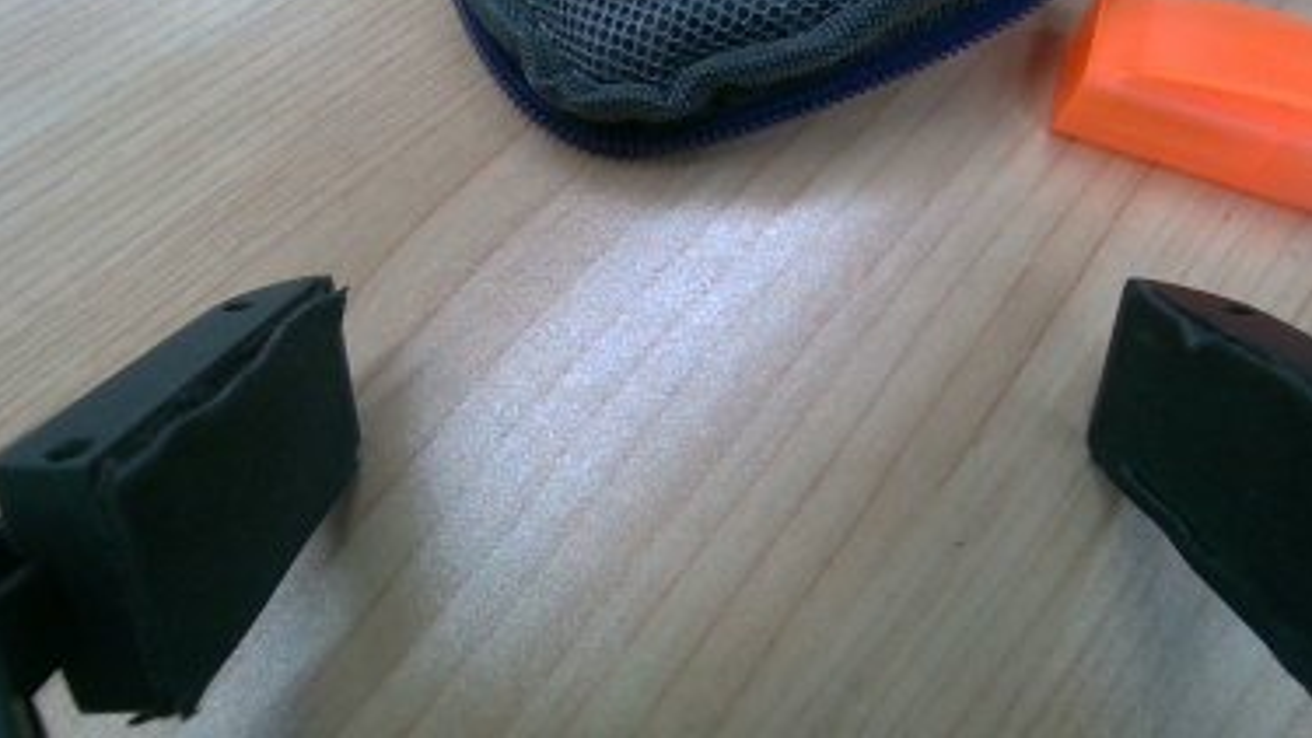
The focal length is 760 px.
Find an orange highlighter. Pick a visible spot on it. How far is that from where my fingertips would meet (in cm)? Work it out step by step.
Where the fingertips would meet: pixel (709, 285), depth ≈ 10.8 cm
Orange highlighter: pixel (1254, 99), depth ≈ 10.1 cm
Forward = object depth - fingertip depth = 10.1 - 10.8 = -0.7 cm
Right of the fingertips ≈ 7.3 cm
Down from the fingertips ≈ -2.5 cm
Total distance = sqrt(forward^2 + right^2 + down^2) = sqrt((-0.7)^2 + 7.3^2 + (-2.5)^2) = 7.7 cm
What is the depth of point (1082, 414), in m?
0.098
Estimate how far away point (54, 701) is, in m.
0.076
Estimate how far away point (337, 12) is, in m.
0.124
